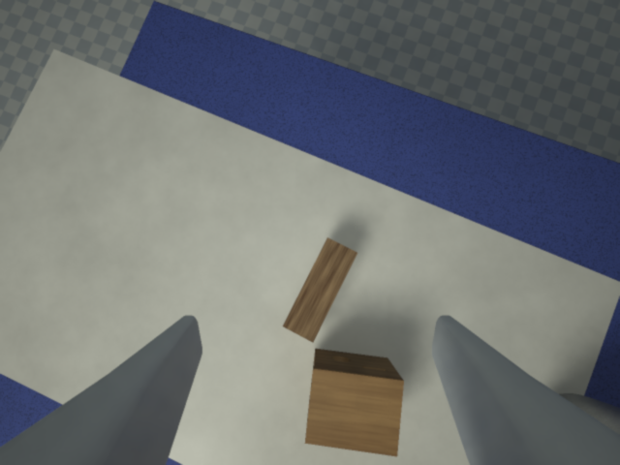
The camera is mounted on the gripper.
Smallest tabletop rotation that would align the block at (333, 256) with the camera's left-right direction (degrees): 63
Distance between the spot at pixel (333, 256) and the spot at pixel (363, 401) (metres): 0.126
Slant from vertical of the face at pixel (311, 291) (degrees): 90
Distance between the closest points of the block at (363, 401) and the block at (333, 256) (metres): 0.014
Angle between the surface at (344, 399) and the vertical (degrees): 90
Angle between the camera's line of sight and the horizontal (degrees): 84
